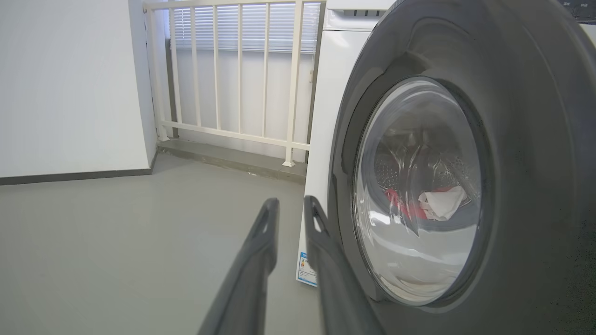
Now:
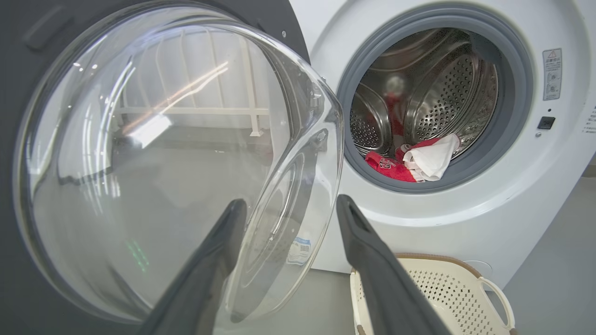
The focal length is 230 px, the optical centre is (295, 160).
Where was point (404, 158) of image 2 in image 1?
[419, 198]
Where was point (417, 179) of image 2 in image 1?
[428, 217]
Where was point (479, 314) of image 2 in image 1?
out of view
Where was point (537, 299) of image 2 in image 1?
out of view
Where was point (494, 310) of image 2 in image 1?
out of view
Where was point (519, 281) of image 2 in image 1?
out of view
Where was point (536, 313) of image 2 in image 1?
out of view
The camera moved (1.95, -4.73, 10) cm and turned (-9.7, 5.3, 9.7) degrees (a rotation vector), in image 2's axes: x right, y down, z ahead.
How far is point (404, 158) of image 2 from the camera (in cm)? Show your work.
Same point in image 1: (419, 198)
Lens distortion: small
With the camera's turn undone = (419, 198) rotated by (9.7, -5.3, -9.7) degrees = (393, 140)
Shift in y = 140 − 158 = -18 px
Pixels from centre = 140 − 160 = -20 px
Depth = (focal length × move down − pixels from centre × move ahead) / shift = (230 × (-4.73) − (-20) × 10) / (-18) = (-1087.9 − (-200)) / (-18) = -887.9 / (-18) = 49.3 cm
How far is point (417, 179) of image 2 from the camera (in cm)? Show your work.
Same point in image 1: (428, 217)
Lens distortion: small
With the camera's turn undone = (428, 217) rotated by (9.7, -5.3, -9.7) degrees = (403, 156)
Shift in y = 156 − 179 = -23 px
Pixels from centre = 156 − 160 = -4 px
Depth = (focal length × move down − pixels from centre × move ahead) / shift = (230 × (-4.73) − (-4) × 10) / (-23) = (-1087.9 − (-40)) / (-23) = -1047.9 / (-23) = 45.6 cm
